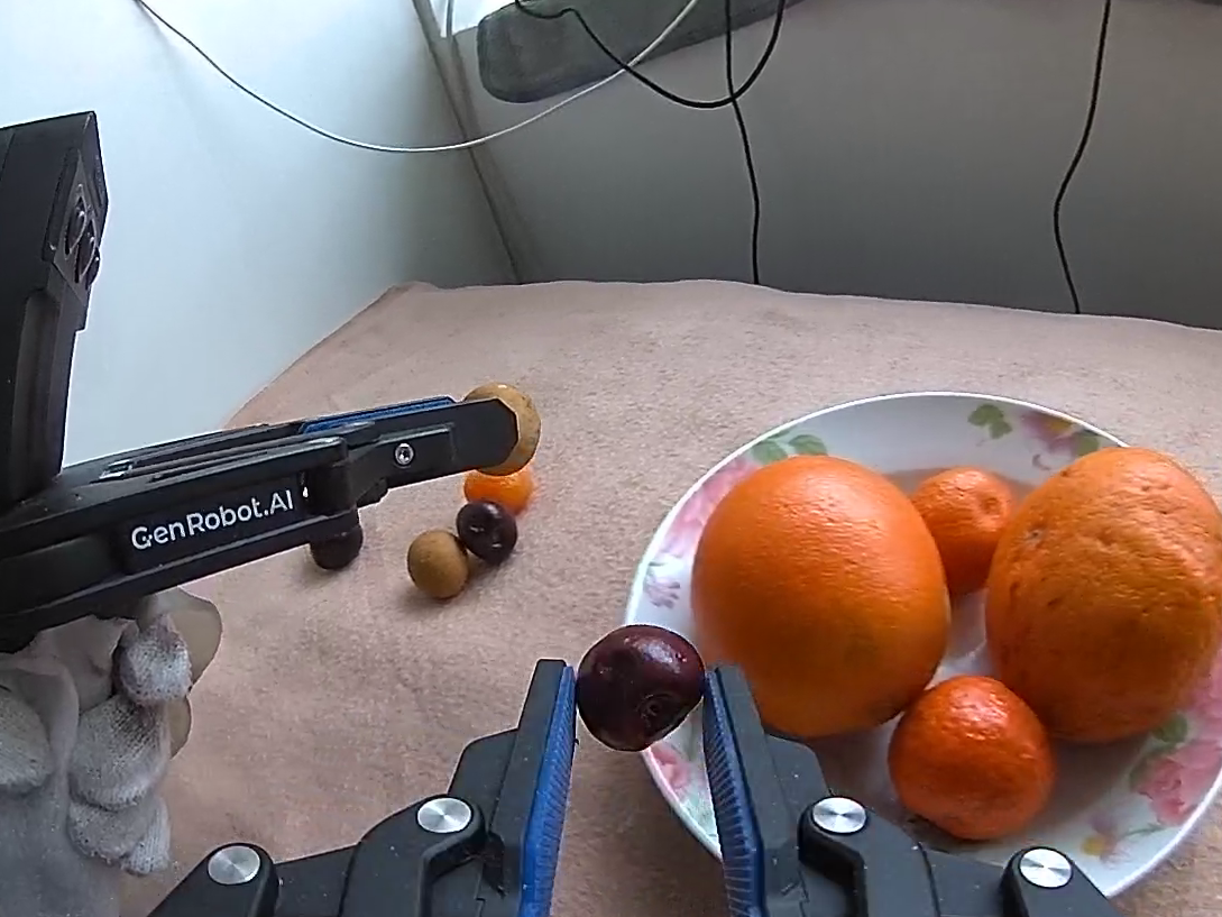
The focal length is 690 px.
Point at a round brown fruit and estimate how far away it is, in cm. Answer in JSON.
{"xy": [641, 674], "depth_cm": 11.6}
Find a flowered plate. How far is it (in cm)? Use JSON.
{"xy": [1128, 800], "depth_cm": 11.9}
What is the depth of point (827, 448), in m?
0.232
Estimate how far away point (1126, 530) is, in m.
0.118
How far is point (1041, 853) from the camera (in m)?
0.065
